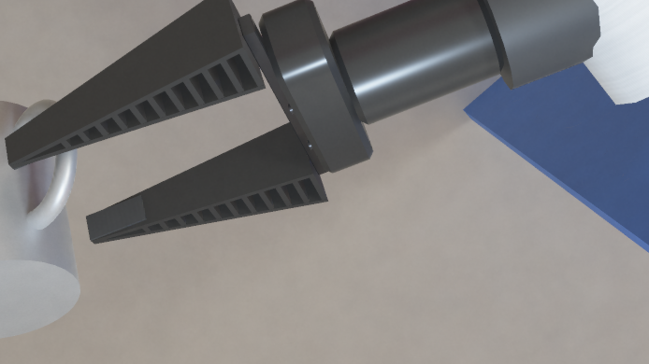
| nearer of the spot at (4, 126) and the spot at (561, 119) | the spot at (4, 126) |
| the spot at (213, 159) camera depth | 54.6 centimetres |
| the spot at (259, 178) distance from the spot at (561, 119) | 65.8 centimetres |
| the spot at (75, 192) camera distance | 159.9 centimetres |
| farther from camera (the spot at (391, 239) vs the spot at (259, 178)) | the spot at (391, 239) |
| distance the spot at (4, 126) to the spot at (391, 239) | 114.7 centimetres |
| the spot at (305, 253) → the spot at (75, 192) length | 36.9 centimetres |
